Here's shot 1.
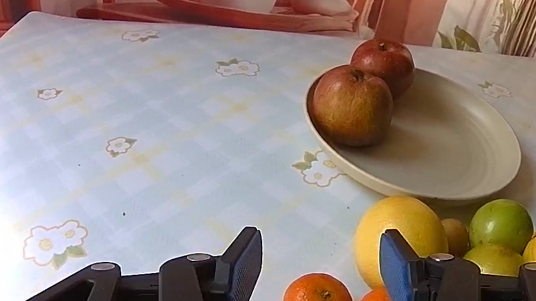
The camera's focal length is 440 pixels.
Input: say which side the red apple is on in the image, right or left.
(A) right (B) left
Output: (A)
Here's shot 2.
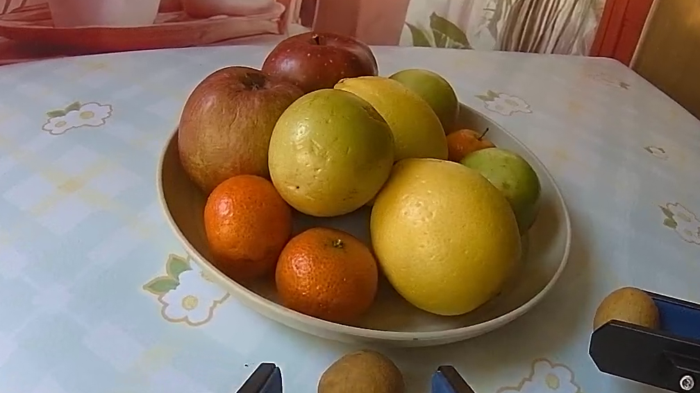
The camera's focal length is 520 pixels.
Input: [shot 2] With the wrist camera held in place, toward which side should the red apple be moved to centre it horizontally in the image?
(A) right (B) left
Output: (A)
